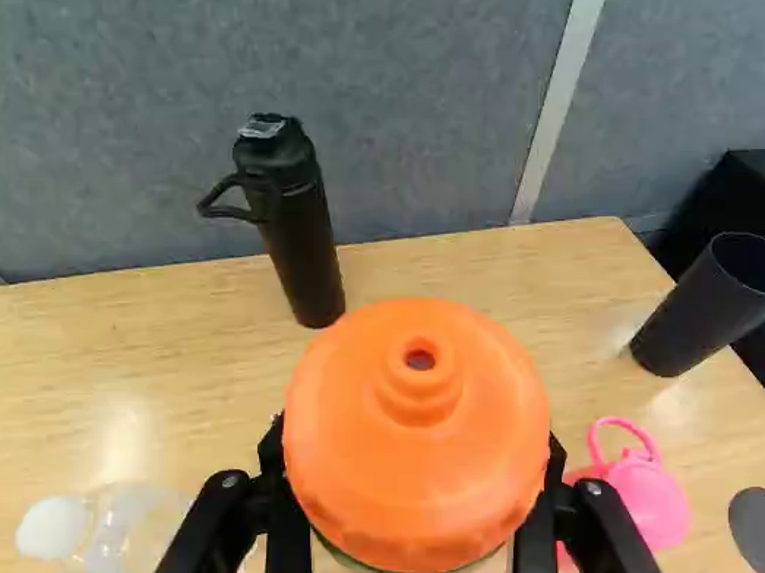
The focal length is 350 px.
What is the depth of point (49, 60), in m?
0.340
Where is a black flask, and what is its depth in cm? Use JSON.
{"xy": [278, 177], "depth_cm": 29.4}
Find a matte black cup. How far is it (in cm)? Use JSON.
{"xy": [737, 301], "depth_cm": 31.7}
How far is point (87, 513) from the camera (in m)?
0.176
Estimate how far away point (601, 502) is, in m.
0.114
